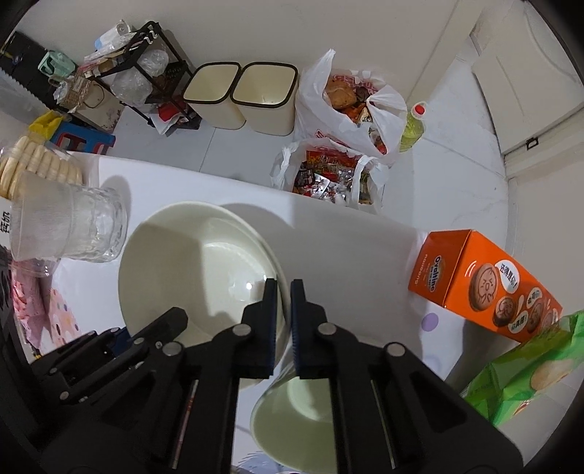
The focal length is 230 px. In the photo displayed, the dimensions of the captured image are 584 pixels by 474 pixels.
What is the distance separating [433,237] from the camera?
5.12 inches

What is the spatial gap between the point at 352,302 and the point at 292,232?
0.07 m

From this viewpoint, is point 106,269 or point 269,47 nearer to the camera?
point 106,269

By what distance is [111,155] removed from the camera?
103.5 cm

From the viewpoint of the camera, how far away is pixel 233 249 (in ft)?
0.52

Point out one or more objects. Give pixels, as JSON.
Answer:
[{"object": "glass cup", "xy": [69, 225]}, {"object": "orange box", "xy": [485, 284]}, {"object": "green snack bag", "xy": [525, 379]}]

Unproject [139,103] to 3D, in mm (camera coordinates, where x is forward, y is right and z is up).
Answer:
(601, -524, 460)

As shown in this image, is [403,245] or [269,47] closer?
[403,245]

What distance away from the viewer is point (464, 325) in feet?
0.43

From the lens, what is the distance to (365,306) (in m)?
0.15

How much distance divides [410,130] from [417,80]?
0.671 feet

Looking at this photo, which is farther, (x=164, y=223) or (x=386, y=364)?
(x=164, y=223)

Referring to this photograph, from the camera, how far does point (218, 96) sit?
0.68m

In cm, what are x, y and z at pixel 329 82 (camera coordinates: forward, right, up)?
(62.5, 15.8, 49.0)

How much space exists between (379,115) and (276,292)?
547 millimetres

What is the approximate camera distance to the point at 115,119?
101.4cm

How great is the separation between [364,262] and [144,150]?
4.132ft

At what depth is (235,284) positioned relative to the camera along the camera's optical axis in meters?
0.16
